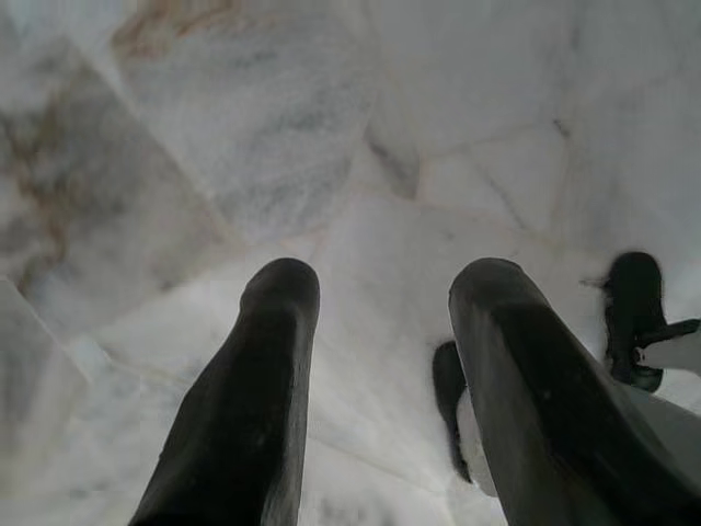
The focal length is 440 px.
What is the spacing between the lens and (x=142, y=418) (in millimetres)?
647

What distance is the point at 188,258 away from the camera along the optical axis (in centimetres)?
63.5

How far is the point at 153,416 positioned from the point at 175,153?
38.5 cm

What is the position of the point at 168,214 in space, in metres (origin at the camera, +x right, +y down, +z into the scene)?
(-0.264, -0.073, 0.635)

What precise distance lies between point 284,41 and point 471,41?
26.1 centimetres

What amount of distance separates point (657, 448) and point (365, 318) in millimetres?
563

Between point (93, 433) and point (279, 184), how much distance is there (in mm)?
461

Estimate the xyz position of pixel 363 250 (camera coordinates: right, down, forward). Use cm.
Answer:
(1.6, -2.0, 62.0)

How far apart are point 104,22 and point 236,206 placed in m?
0.33

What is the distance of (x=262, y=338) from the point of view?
69 mm

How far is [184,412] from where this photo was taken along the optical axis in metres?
0.06

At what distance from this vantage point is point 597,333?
0.60 metres

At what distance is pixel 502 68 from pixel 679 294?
390mm

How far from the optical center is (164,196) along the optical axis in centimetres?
63.4

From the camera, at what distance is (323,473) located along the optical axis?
0.63 metres

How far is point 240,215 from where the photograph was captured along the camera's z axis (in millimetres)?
630

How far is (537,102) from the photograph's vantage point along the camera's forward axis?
23.65 inches

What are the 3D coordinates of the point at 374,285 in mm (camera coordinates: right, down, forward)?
(31, 29, 620)
